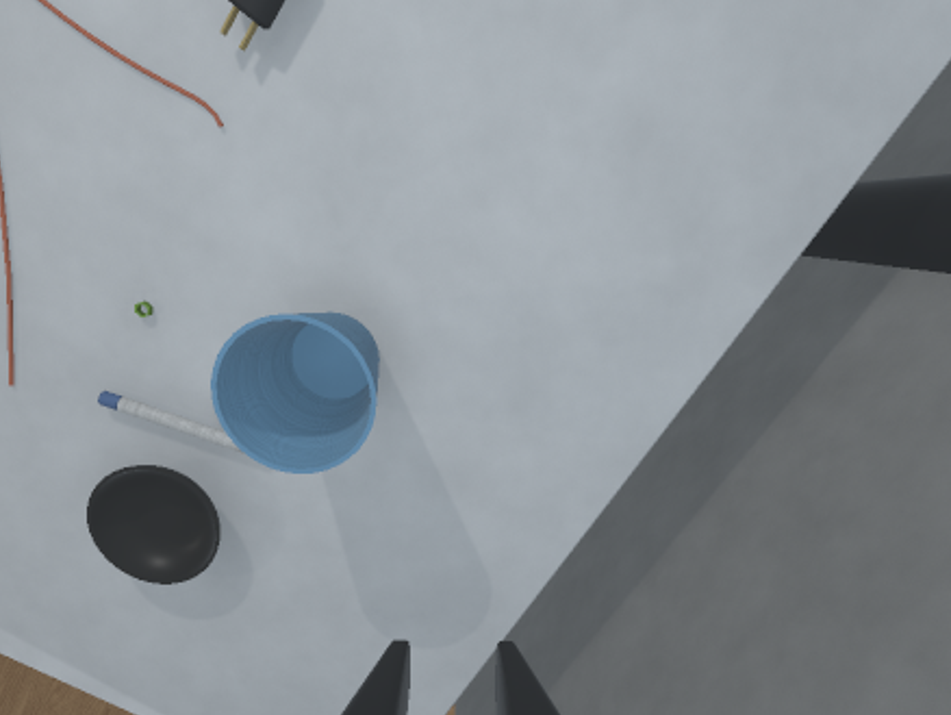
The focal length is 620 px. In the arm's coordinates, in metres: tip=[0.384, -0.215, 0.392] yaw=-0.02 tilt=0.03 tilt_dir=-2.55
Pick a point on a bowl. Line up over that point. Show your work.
Bowl: at (155, 524)
Where the gripper would land: (473, 322)
Gap right in the picture: about -0.242 m
Gap up in the picture: about -0.162 m
Picture right, in the arm's axes = (cos(yaw), sin(yaw)) = (cos(-0.02), sin(-0.02)) = (1.000, -0.020)
Picture up, in the arm's axes = (-sin(yaw), cos(yaw)) = (0.020, 1.000)
Move = gap right * picture right + gap up * picture up = -0.242 * (1.000, -0.020) + (-0.162) * (0.020, 1.000) = (-0.245, -0.157) m
New position = tip + move = (0.384, -0.215) + (-0.245, -0.157) = (0.139, -0.372) m
Distance to move = sqrt((-0.245)^2 + (-0.157)^2) = 0.291 m
Lined up to begin with (within 0.02 m)? 0.291 >= 0.02, so no
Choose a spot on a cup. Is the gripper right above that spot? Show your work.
Cup: at (298, 390)
Where the gripper would land: (473, 322)
Gap right in the picture: about -0.120 m
Gap up in the picture: about -0.047 m
Picture right, in the arm's axes = (cos(yaw), sin(yaw)) = (cos(-0.02), sin(-0.02)) = (1.000, -0.020)
Picture up, in the arm's axes = (-sin(yaw), cos(yaw)) = (0.020, 1.000)
Move = gap right * picture right + gap up * picture up = -0.120 * (1.000, -0.020) + (-0.047) * (0.020, 1.000) = (-0.121, -0.045) m
New position = tip + move = (0.384, -0.215) + (-0.121, -0.045) = (0.263, -0.260) m
Distance to move = sqrt((-0.121)^2 + (-0.045)^2) = 0.129 m
Lined up (within 0.02 m)? 0.129 >= 0.02, so no
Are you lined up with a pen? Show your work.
Pen: at (166, 420)
Where the gripper would land: (473, 322)
Gap right in the picture: about -0.218 m
Gap up in the picture: about -0.073 m
Picture right, in the arm's axes = (cos(yaw), sin(yaw)) = (cos(-0.02), sin(-0.02)) = (1.000, -0.020)
Picture up, in the arm's axes = (-sin(yaw), cos(yaw)) = (0.020, 1.000)
Move = gap right * picture right + gap up * picture up = -0.218 * (1.000, -0.020) + (-0.073) * (0.020, 1.000) = (-0.219, -0.069) m
New position = tip + move = (0.384, -0.215) + (-0.219, -0.069) = (0.165, -0.284) m
Distance to move = sqrt((-0.219)^2 + (-0.069)^2) = 0.230 m
Lined up (within 0.02 m)? 0.230 >= 0.02, so no
